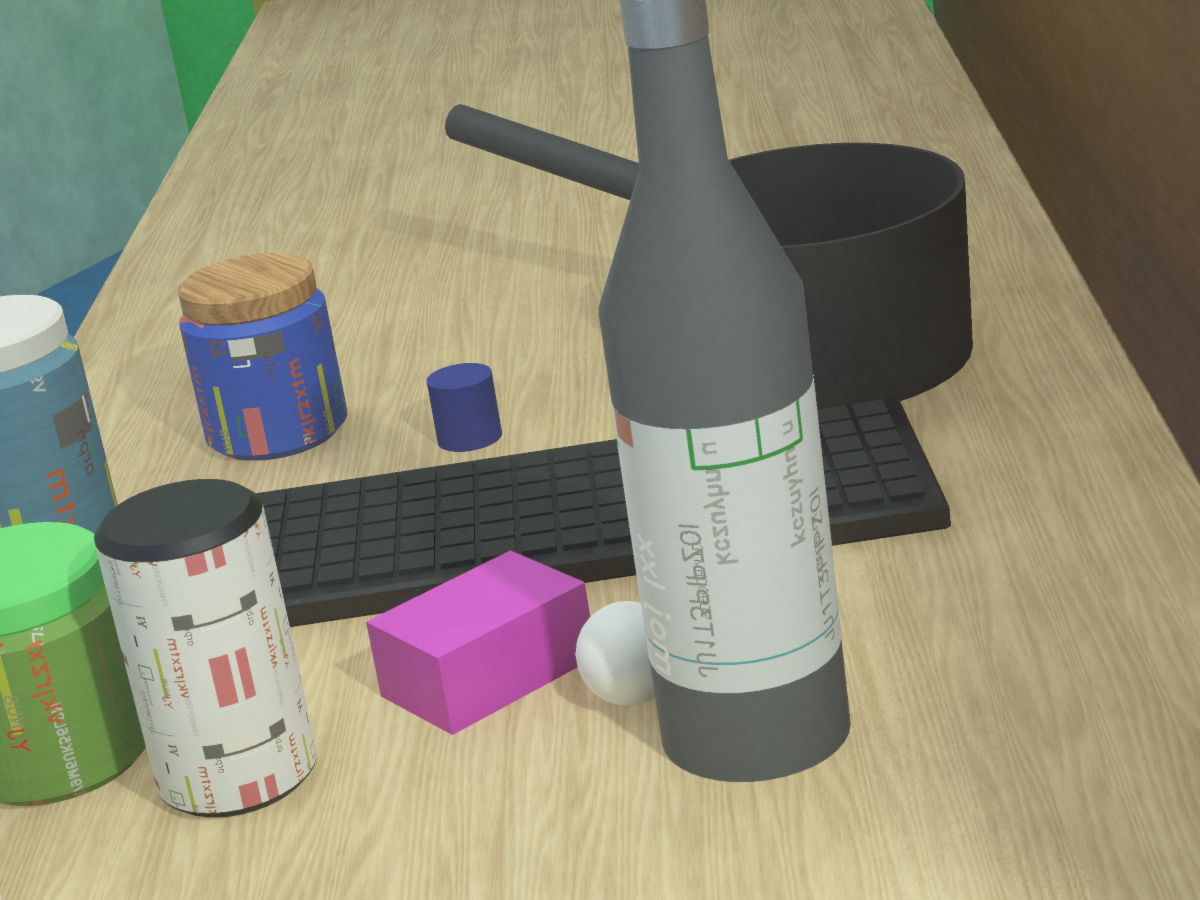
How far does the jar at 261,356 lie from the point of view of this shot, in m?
around 1.212m
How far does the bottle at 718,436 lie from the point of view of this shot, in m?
around 0.828m
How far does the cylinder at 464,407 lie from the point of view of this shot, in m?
around 1.205m
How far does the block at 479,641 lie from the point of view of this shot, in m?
around 0.948m
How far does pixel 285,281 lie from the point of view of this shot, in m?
around 1.216m
